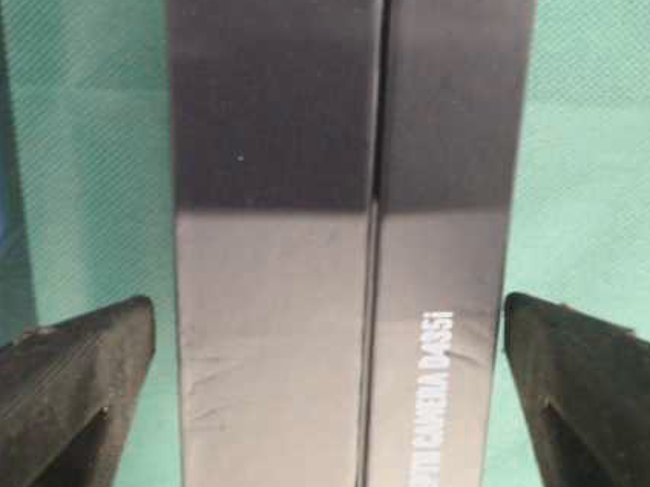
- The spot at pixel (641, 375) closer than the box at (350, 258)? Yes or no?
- Yes
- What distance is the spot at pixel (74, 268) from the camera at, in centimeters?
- That's 25.0 cm.
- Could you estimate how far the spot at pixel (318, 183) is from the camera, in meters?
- It's 0.147 m away.
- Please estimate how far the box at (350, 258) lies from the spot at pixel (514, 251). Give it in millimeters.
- It comes to 108 mm.
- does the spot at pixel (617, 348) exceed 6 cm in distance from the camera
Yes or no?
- Yes
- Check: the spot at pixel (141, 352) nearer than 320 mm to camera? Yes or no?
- Yes
